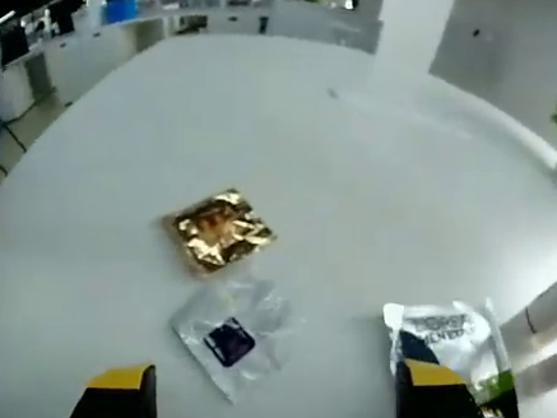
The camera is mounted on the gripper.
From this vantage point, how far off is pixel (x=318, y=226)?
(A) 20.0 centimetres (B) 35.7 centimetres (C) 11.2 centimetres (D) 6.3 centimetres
(A)
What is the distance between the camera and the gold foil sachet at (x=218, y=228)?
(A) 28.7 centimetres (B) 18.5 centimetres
(B)
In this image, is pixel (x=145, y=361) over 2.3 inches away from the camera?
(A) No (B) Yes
(B)
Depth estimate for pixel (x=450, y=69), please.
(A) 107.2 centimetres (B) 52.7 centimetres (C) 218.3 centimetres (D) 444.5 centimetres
(C)
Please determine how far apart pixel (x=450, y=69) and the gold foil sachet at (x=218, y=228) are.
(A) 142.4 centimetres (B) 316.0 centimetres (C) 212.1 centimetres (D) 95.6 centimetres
(B)
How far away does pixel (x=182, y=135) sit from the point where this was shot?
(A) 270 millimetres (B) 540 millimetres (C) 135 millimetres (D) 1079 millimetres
(A)
